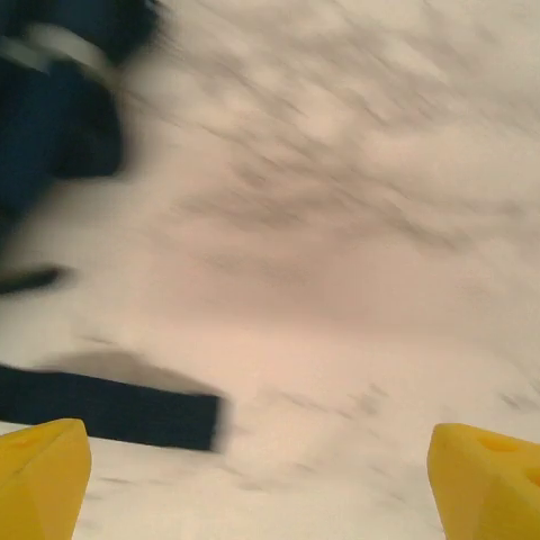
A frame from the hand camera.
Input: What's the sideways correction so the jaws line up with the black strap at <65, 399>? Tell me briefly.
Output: That's 3.4 inches left.
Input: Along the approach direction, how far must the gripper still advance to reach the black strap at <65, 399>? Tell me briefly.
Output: Still 3.4 inches.
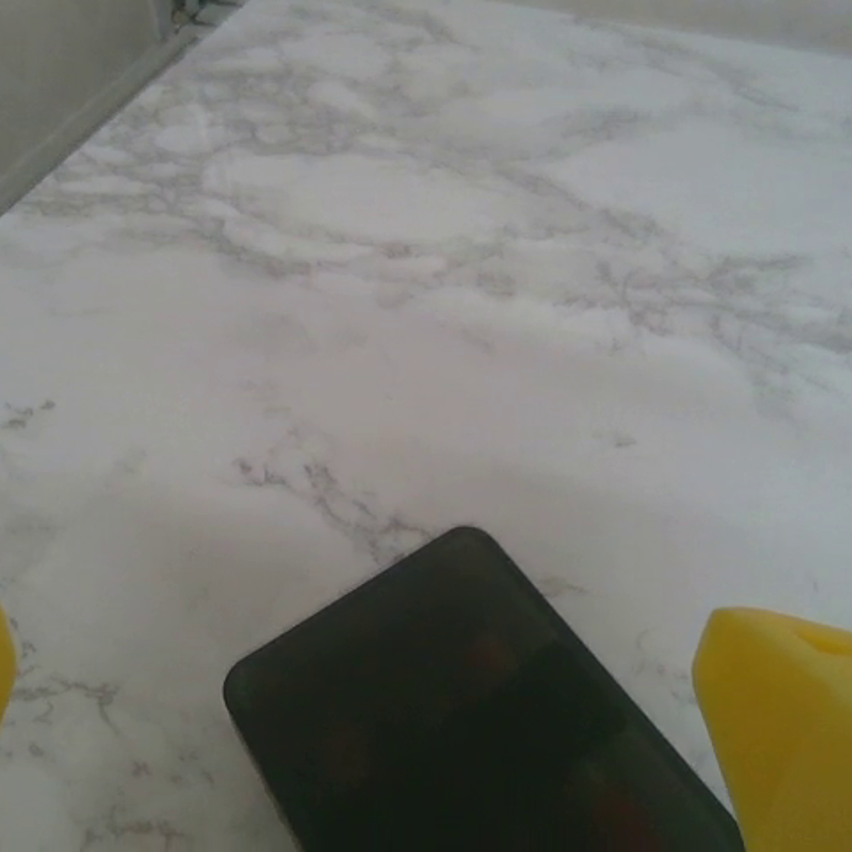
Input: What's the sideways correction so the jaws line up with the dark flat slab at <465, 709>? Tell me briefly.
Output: That's 0.8 inches right.
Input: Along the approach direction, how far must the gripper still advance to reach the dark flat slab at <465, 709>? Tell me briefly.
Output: Still 0.8 inches.
